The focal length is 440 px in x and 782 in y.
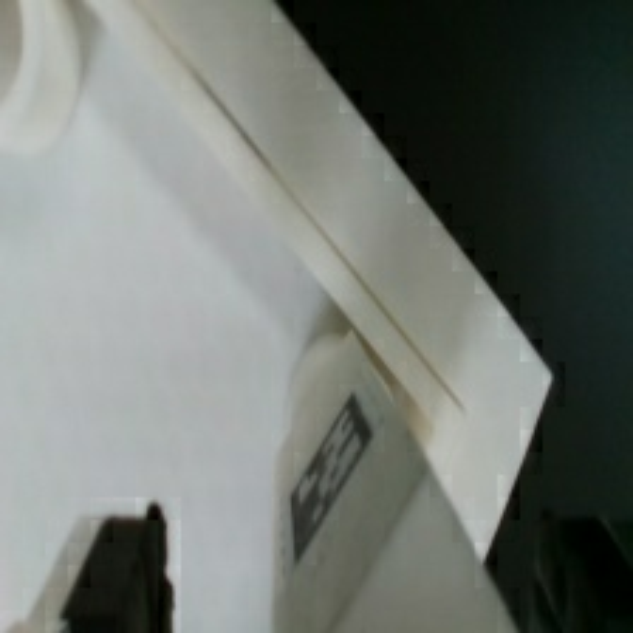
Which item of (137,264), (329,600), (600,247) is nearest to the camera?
(329,600)

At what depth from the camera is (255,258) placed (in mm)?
148

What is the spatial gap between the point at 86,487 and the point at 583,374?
6.96 inches

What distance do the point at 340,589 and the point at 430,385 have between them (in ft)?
0.224

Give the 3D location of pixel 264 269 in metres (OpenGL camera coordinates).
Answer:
(-0.019, 0.008, -0.149)

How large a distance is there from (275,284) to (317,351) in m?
0.019

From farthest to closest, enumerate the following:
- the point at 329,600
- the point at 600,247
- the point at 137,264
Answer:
the point at 600,247
the point at 137,264
the point at 329,600

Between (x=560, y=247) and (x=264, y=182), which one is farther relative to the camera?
(x=560, y=247)

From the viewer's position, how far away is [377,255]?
12.7 cm

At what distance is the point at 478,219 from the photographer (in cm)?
15.8

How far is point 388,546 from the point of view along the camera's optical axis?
6.8 cm

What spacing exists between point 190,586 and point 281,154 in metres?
0.089

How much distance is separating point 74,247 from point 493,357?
0.427 feet

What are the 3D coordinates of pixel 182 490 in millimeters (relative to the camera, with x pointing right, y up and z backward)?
(-47, -34, -150)

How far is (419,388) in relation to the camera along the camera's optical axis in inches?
5.19

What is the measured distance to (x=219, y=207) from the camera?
0.477 feet

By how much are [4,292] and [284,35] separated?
98 millimetres

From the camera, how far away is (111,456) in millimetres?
146

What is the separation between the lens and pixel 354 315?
5.07 inches

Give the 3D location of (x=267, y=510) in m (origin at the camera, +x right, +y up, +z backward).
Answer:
(-0.019, -0.039, -0.154)

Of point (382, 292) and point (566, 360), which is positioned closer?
point (382, 292)

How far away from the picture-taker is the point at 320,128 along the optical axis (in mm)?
123

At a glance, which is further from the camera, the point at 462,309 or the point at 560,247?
the point at 560,247
